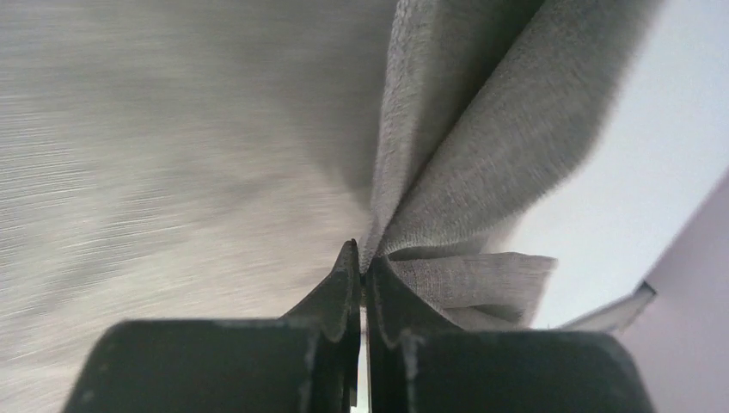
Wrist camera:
Input: what is distance of the surface at x=683, y=121 to the camera
A) 15.4 cm
B) 22.4 cm
Output: B
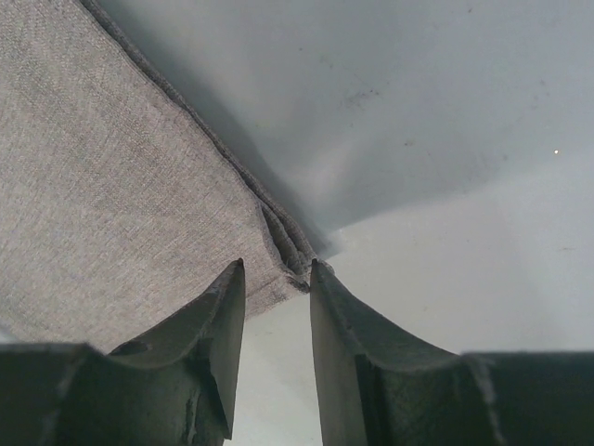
Input: what is distance of the surface at x=393, y=131 to the camera
A) 123.1 cm
B) 12.8 cm
C) 27.2 cm
D) 57.9 cm
Output: B
